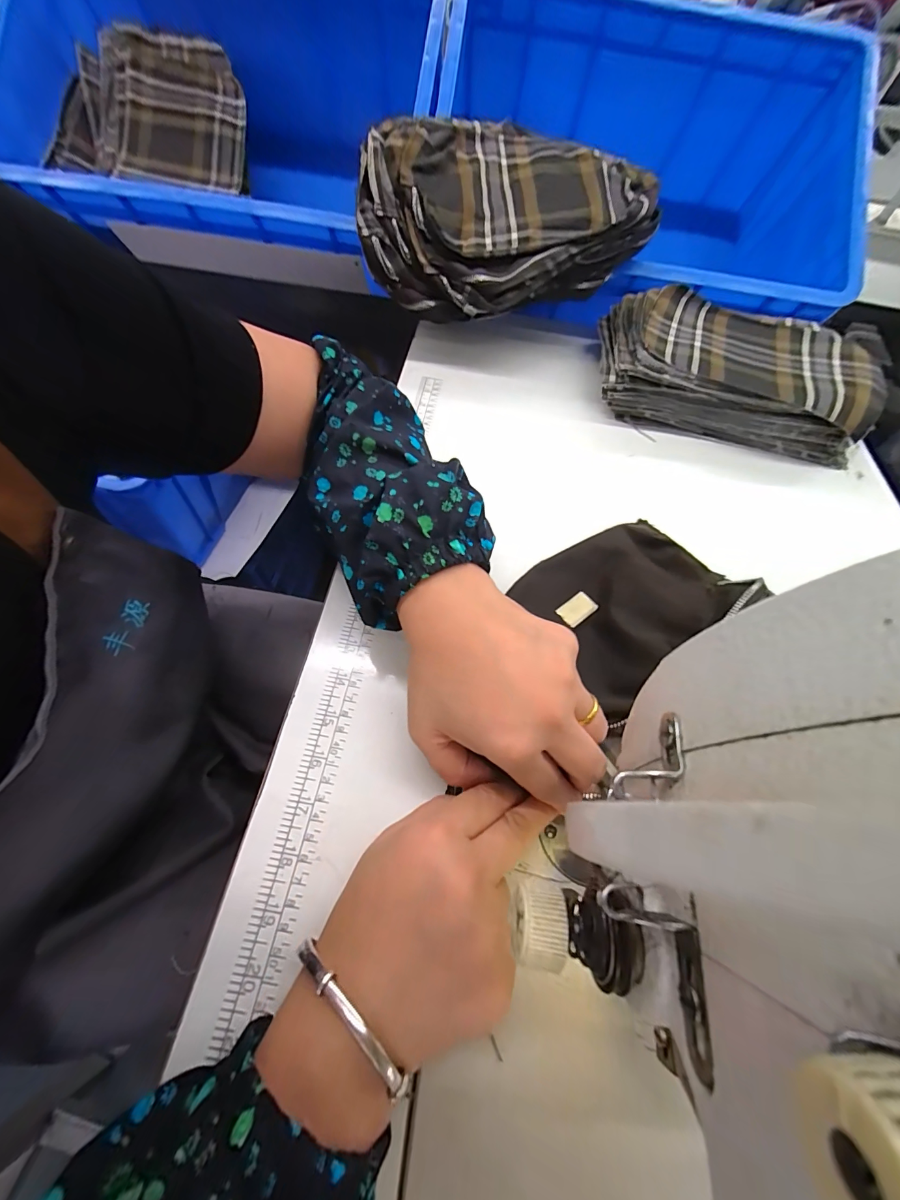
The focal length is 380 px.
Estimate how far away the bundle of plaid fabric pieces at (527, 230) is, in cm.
42.5
